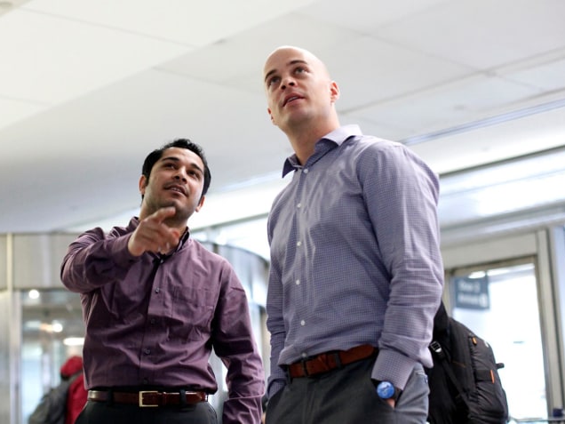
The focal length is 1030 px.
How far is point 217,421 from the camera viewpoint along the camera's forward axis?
3.38m

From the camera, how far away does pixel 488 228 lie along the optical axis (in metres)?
13.0

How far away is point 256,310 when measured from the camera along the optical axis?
11.6 m

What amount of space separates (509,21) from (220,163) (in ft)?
13.3

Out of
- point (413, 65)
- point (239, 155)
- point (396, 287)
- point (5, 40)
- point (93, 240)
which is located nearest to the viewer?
point (396, 287)

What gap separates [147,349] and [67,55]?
3.76m

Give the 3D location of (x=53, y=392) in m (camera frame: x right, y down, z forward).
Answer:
(-1.69, 1.33, 7.53)

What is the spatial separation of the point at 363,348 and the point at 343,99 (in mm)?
5951

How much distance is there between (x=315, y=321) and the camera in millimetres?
2477

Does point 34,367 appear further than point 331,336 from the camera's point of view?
Yes

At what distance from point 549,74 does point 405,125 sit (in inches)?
61.4

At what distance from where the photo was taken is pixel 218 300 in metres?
3.52

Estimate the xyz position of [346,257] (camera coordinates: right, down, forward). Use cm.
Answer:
(16, 11, 249)

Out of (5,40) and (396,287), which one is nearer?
(396,287)

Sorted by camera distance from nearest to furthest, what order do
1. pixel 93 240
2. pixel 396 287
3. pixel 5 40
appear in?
1. pixel 396 287
2. pixel 93 240
3. pixel 5 40

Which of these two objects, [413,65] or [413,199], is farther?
[413,65]

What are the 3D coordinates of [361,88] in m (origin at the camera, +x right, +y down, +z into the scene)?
(0.61, -0.95, 7.93)

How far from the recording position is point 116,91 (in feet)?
25.1

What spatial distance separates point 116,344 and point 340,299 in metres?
1.07

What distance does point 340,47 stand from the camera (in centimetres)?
701

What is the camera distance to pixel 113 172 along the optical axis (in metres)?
10.2

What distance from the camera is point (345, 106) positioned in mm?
8395

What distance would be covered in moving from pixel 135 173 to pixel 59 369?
2108mm
